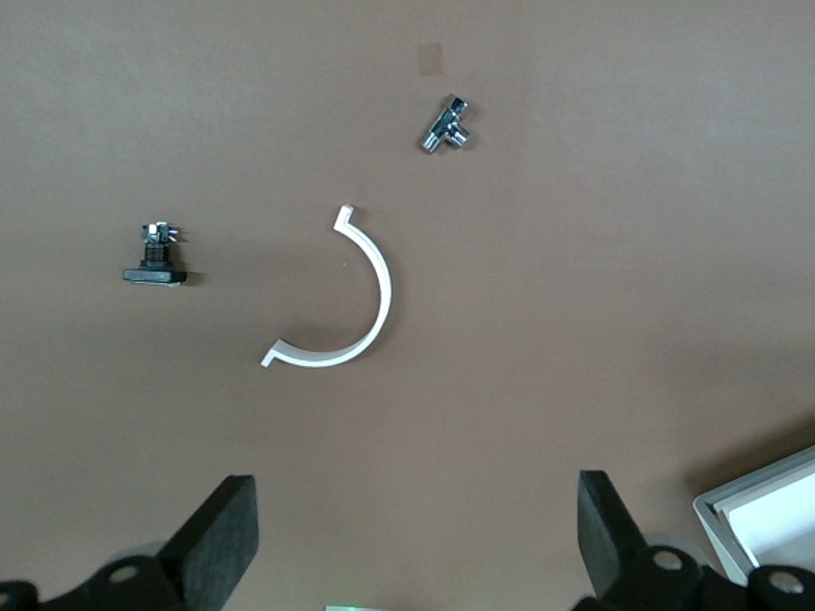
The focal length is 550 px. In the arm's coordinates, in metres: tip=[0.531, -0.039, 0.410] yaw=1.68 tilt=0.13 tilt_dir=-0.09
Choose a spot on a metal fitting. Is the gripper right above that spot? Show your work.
Metal fitting: at (451, 124)
Going straight down, the gripper lands at: (454, 252)
Offset right in the image ≈ -0.001 m
Offset up in the image ≈ 0.129 m
Image right, in the arm's axes = (cos(yaw), sin(yaw)) = (cos(1.68), sin(1.68)) = (-0.109, 0.994)
Image up, in the arm's axes = (-sin(yaw), cos(yaw)) = (-0.994, -0.109)
Move = offset right × image right + offset up × image up = -0.001 × (-0.109, 0.994) + 0.129 × (-0.994, -0.109) = (-0.128, -0.015) m
New position = tip + move = (0.531, -0.039) + (-0.128, -0.015) = (0.403, -0.054) m
Distance to move = √((-0.128)² + (-0.015)²) = 0.129 m
Lined up (within 0.02 m)? 0.129 ≥ 0.02, so no
